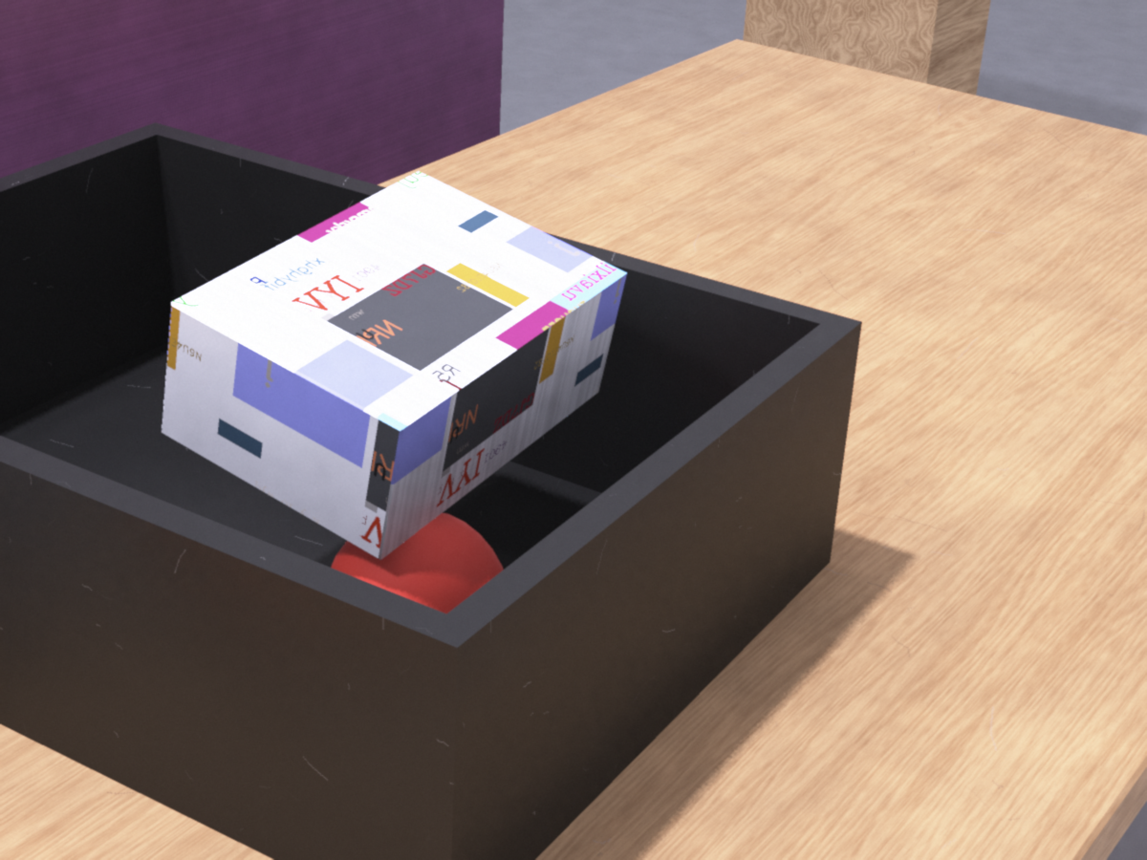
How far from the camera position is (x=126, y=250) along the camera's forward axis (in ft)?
3.183

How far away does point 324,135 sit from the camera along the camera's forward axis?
1.589 metres

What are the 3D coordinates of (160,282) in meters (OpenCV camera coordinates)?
(-0.219, -0.078, 1.000)

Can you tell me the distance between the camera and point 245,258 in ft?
3.164

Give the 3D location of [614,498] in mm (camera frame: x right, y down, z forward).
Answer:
(14, 24, 658)

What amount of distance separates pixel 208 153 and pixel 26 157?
1.415ft

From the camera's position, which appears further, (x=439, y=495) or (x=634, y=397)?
(x=634, y=397)

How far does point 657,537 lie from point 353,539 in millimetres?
115

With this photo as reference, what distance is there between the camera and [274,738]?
25.06 inches

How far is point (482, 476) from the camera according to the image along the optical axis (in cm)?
74.9

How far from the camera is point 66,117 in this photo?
1.347 meters

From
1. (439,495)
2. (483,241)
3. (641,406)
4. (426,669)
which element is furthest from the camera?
(641,406)

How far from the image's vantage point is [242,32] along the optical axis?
4.819 feet

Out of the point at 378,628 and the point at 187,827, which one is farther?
the point at 187,827

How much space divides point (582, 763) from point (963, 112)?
2.970 feet

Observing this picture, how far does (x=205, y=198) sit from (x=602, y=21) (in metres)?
3.013

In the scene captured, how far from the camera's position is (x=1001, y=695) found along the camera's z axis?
0.773m

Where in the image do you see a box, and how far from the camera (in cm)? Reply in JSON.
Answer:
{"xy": [388, 357], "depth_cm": 70.1}
